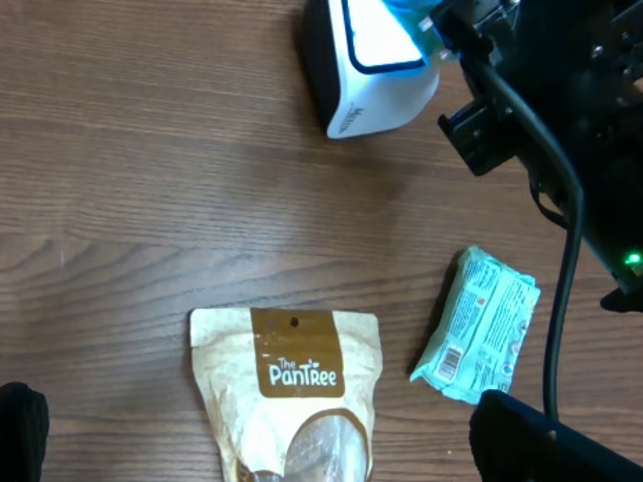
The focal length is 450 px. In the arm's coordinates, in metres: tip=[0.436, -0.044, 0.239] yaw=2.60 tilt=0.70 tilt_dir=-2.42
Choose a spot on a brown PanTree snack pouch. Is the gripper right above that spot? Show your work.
Brown PanTree snack pouch: pixel (286, 364)
Spot straight below the gripper: (171, 363)
Gap right in the image ≈ 0.077 m
Gap up in the image ≈ 0.001 m
Image right, in the arm's axes = (cos(yaw), sin(yaw)) = (cos(2.60), sin(2.60)) = (-0.857, 0.516)
Image up, in the arm's axes = (-sin(yaw), cos(yaw)) = (-0.516, -0.857)
Move = gap right * image right + gap up * image up = 0.077 * (-0.857, 0.516) + 0.001 * (-0.516, -0.857) = (-0.067, 0.039) m
Target = tip + move = (0.436, -0.044) + (-0.067, 0.039) = (0.369, -0.005) m
Length of the move = sqrt((-0.067)^2 + 0.039^2) = 0.078 m
Lined up (within 0.02 m)? 0.078 >= 0.02, so no
